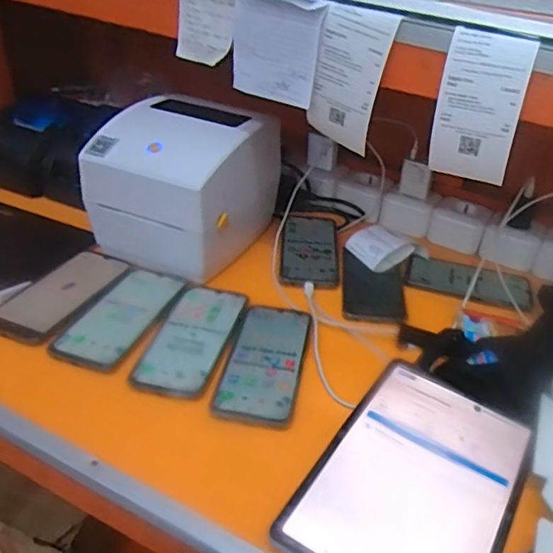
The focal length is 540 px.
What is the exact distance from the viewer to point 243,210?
703mm

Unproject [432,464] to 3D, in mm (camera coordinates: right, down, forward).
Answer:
(143, 171, 474)

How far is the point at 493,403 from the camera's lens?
53.0cm

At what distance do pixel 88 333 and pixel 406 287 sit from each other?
0.391m

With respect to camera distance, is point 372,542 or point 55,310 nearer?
point 372,542

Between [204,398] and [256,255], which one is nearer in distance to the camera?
[204,398]

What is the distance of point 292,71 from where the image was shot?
0.608m

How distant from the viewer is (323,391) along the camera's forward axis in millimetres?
554

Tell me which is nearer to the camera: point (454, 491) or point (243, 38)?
point (454, 491)

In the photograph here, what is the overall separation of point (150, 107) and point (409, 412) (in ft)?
1.641

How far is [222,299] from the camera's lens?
667 mm

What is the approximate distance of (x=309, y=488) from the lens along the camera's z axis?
44.0 cm

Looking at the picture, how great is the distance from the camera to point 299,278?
70.6 cm

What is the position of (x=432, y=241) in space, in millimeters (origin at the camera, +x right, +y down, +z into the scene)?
(243, -54, 824)

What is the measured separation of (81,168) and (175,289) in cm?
17.7

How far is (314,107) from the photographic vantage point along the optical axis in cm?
62.5

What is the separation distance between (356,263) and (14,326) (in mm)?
417

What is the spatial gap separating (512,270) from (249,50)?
0.454 meters

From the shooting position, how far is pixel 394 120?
0.791 metres

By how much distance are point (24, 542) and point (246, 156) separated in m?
0.757

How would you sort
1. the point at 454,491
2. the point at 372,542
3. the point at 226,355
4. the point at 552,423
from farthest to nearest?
the point at 226,355 > the point at 552,423 > the point at 454,491 > the point at 372,542

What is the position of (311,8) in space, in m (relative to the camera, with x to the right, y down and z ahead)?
(0.038, -0.270, 0.564)

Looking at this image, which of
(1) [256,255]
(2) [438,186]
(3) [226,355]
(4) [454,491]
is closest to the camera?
(4) [454,491]
